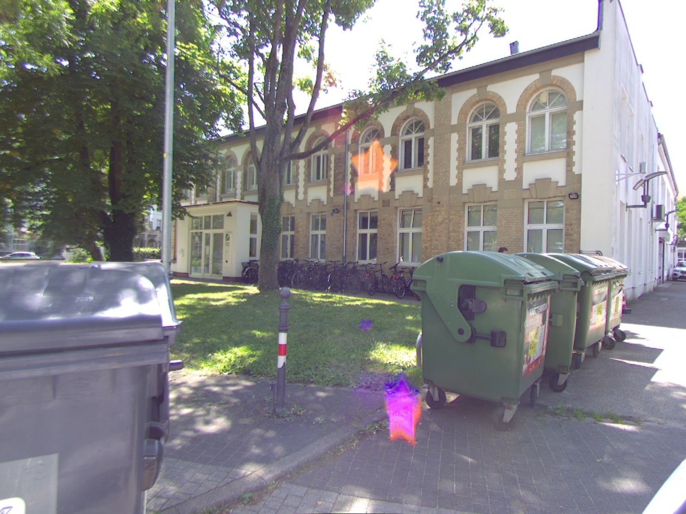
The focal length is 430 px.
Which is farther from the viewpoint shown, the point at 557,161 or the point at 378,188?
the point at 378,188

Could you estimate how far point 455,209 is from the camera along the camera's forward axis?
15133 mm

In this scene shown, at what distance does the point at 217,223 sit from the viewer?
81.5 feet

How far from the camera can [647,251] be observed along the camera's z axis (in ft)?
62.7

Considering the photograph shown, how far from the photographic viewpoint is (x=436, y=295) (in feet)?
12.2

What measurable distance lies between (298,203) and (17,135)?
35.0 ft

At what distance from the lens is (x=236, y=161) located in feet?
78.0

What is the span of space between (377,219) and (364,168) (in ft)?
8.82

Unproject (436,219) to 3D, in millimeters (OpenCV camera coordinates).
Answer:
(3444, -1301, 15493)

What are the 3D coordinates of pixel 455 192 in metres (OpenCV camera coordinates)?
(4.05, -2.24, 15.11)

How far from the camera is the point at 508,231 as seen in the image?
13.9 m

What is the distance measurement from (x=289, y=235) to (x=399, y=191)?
681cm

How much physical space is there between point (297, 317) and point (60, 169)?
1252cm

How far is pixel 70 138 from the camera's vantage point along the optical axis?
511 inches

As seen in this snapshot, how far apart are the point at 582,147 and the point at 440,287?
37.1ft

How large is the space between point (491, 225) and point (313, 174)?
926 centimetres

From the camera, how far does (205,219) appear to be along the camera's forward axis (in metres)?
25.0

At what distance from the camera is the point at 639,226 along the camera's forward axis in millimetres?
15807

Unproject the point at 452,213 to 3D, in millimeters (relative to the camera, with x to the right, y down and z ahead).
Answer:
(3963, -1511, 15195)

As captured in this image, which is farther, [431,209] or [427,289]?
[431,209]

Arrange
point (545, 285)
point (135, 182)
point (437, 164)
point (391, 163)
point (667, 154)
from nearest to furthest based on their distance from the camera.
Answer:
point (545, 285), point (135, 182), point (437, 164), point (391, 163), point (667, 154)

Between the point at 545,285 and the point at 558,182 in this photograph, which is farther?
the point at 558,182

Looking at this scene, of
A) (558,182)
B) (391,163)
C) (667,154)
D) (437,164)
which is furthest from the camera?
(667,154)
